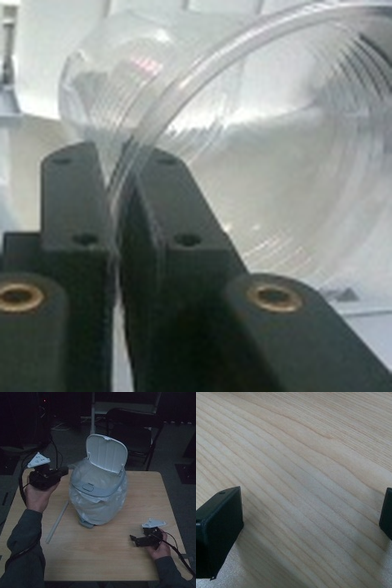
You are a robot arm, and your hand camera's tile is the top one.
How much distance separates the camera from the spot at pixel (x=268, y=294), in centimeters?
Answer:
Roughly 8 cm from the viewpoint.
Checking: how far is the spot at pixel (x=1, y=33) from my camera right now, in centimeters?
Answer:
The spot at pixel (x=1, y=33) sits about 23 cm away.
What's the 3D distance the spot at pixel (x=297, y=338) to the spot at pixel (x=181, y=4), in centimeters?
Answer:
Approximately 20 cm.
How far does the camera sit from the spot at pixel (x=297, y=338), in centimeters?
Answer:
Roughly 7 cm.
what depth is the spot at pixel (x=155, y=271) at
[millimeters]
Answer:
About 81 mm.
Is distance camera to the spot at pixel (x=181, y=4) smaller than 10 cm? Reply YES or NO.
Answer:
NO
